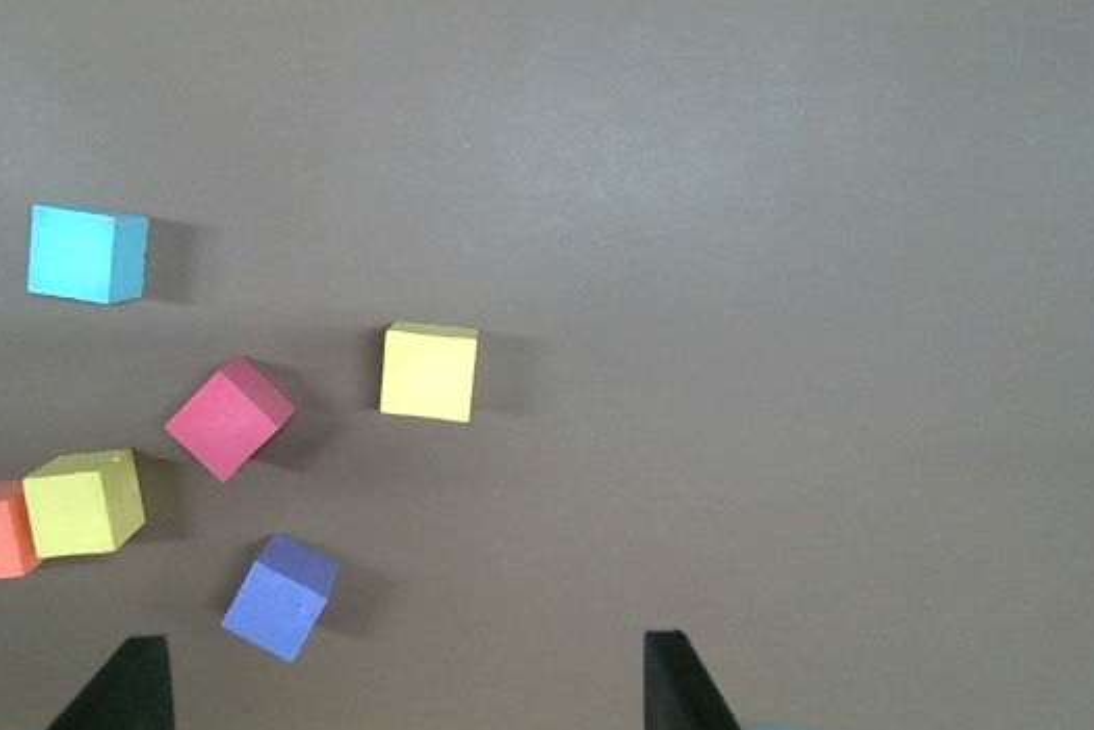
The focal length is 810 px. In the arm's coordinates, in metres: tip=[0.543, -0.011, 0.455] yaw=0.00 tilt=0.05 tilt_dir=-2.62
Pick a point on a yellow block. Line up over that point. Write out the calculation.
Yellow block: pixel (427, 358)
Spot straight below the gripper: (467, 355)
Gap right in the image ≈ -0.027 m
Gap up in the image ≈ -0.002 m
Image right, in the arm's axes = (cos(yaw), sin(yaw)) = (cos(0.00), sin(0.00)) = (1.000, 0.000)
Image up, in the arm's axes = (-sin(yaw), cos(yaw)) = (0.000, 1.000)
Move = gap right × image right + gap up × image up = -0.027 × (1.000, 0.000) + (-0.002) × (0.000, 1.000) = (-0.027, -0.002) m
New position = tip + move = (0.543, -0.011) + (-0.027, -0.002) = (0.516, -0.013) m
Distance to move = √((-0.027)² + (-0.002)²) = 0.027 m
Lined up before moving (within 0.02 m)? 0.027 ≥ 0.02, so no
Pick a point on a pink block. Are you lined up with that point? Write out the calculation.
Pink block: pixel (238, 410)
Spot straight below the gripper: (467, 355)
Gap right in the image ≈ -0.161 m
Gap up in the image ≈ -0.038 m
Image right, in the arm's axes = (cos(yaw), sin(yaw)) = (cos(0.00), sin(0.00)) = (1.000, 0.000)
Image up, in the arm's axes = (-sin(yaw), cos(yaw)) = (0.000, 1.000)
Move = gap right × image right + gap up × image up = -0.161 × (1.000, 0.000) + (-0.038) × (0.000, 1.000) = (-0.161, -0.038) m
New position = tip + move = (0.543, -0.011) + (-0.161, -0.038) = (0.382, -0.049) m
Distance to move = √((-0.161)² + (-0.038)²) = 0.165 m
Lined up (within 0.02 m)? 0.165 ≥ 0.02, so no
